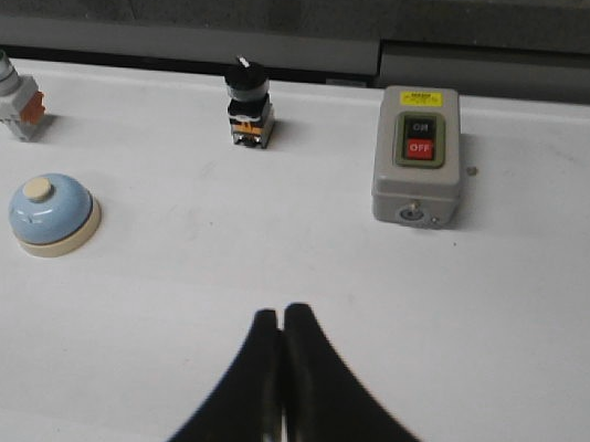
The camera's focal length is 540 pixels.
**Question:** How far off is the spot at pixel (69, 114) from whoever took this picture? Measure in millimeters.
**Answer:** I'd say 501 mm.

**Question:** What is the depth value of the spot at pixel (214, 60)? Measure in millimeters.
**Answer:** 524 mm.

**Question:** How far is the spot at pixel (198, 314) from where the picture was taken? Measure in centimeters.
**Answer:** Somewhere near 37.1 cm.

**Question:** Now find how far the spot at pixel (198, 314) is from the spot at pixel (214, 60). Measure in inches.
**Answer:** ~10.6 in

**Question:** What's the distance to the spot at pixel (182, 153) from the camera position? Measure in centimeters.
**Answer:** I'd estimate 46.5 cm.

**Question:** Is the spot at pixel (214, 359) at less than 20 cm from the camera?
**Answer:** No.

